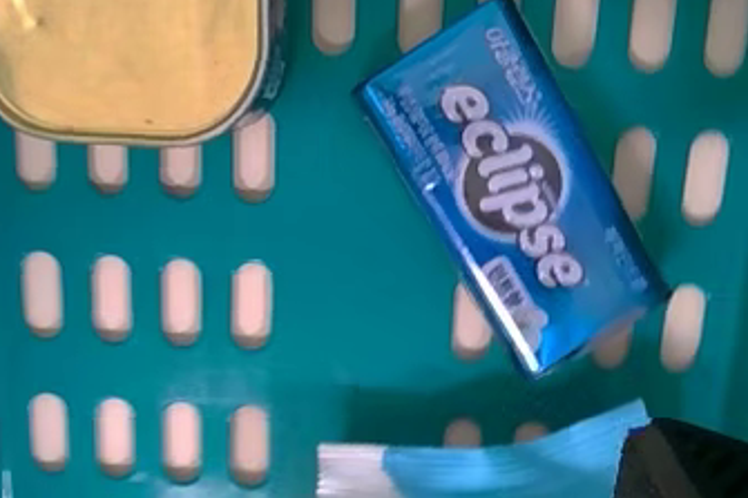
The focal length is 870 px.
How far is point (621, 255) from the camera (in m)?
0.192
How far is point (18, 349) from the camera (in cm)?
22.4
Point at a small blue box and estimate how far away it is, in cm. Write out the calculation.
Location: (476, 123)
Endpoints: (430, 41), (599, 335)
Apparent span = sqrt((599 - 430)**2 + (335 - 41)**2) = 339 px
Real span ~ 7.4 cm
Depth = focal length * real span / apparent span = 870 * 7.4 / 339 = 19.0 cm
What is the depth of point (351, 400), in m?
0.226
